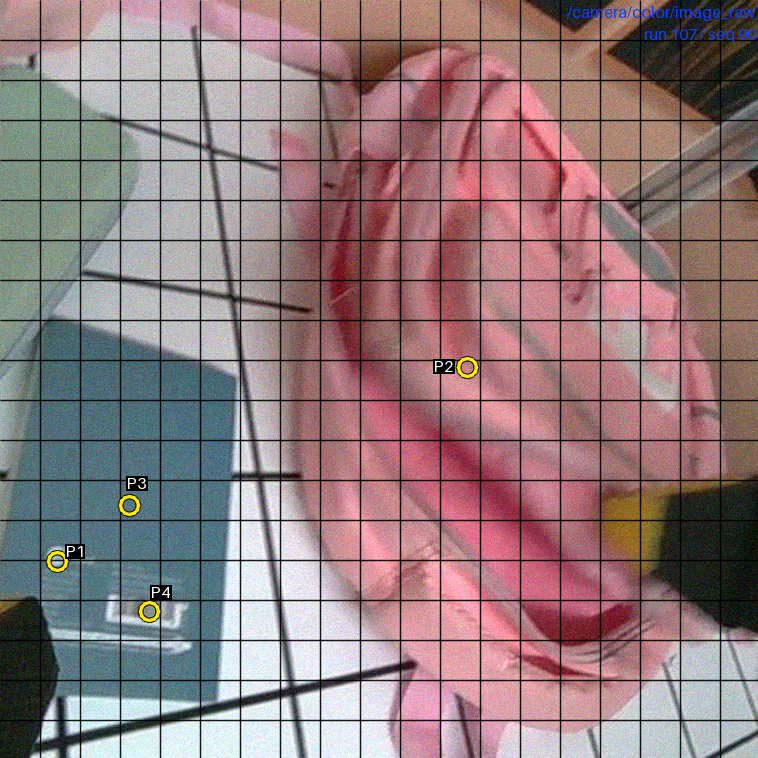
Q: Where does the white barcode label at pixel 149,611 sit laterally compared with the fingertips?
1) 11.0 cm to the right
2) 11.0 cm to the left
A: 2
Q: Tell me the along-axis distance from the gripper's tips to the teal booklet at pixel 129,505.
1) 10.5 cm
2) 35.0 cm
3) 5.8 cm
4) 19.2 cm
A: 4
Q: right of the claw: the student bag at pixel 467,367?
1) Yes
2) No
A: 1
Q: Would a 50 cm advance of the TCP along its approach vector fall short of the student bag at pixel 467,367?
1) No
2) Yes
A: 1
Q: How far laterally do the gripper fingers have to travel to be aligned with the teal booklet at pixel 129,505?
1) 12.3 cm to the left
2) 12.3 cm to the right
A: 1
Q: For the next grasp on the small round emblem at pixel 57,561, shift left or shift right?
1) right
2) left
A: 2
